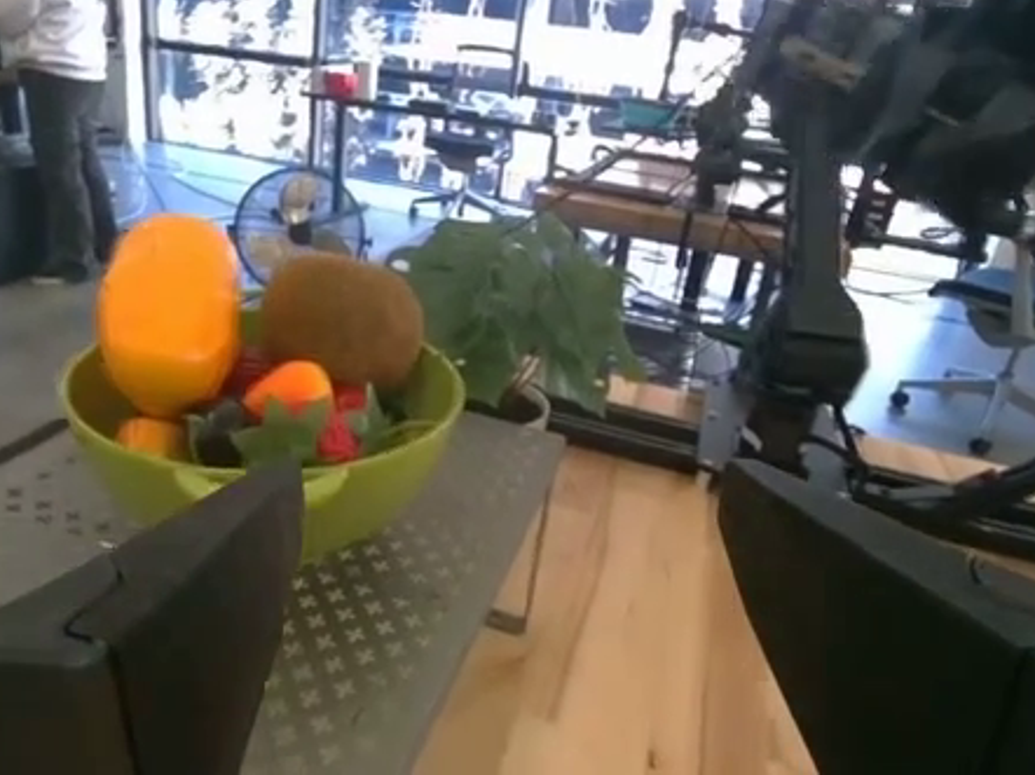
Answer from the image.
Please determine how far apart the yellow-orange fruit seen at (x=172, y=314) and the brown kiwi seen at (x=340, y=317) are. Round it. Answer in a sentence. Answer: The 3D distance between the yellow-orange fruit and the brown kiwi comes to 7 centimeters.
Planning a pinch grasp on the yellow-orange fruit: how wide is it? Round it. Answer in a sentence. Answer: The yellow-orange fruit has a width of 5 centimeters.
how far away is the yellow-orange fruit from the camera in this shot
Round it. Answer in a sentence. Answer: The yellow-orange fruit lies at roughly 27 centimeters from the camera.
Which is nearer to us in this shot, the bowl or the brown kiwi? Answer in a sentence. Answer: In the depth comparison of the bowl and the brown kiwi, the closer one is the bowl.
